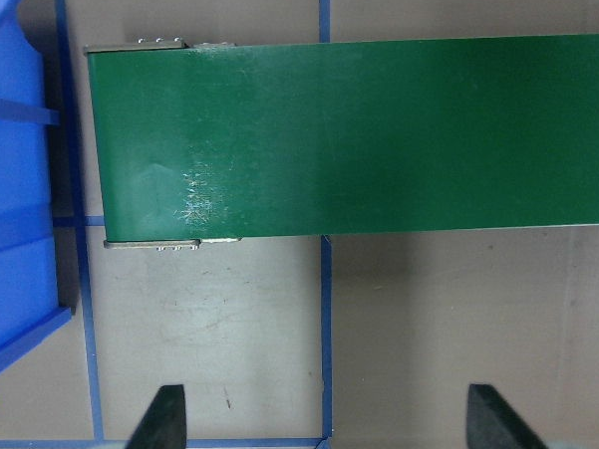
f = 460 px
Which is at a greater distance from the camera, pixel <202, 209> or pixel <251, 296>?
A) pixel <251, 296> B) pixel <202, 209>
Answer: A) pixel <251, 296>
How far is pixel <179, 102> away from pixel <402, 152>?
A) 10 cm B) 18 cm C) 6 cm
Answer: B) 18 cm
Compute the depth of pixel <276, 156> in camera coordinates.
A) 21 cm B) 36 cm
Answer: B) 36 cm
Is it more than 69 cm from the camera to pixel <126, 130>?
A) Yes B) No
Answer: B) No
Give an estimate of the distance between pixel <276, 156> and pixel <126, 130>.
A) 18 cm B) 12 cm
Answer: B) 12 cm
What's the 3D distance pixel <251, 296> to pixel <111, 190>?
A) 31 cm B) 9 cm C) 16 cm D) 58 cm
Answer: C) 16 cm
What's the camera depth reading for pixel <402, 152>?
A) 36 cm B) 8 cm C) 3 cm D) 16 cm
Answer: A) 36 cm
